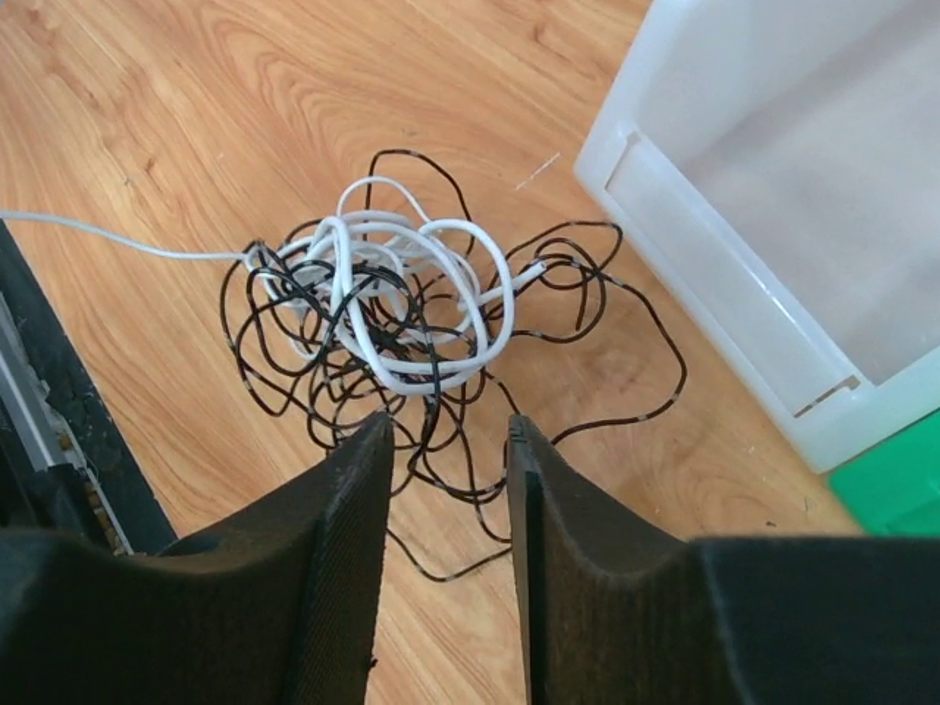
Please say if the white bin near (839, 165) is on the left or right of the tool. right
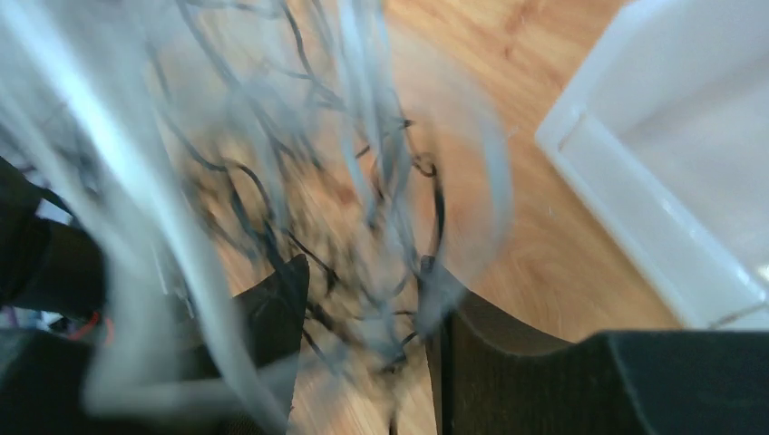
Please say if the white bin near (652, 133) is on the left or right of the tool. right
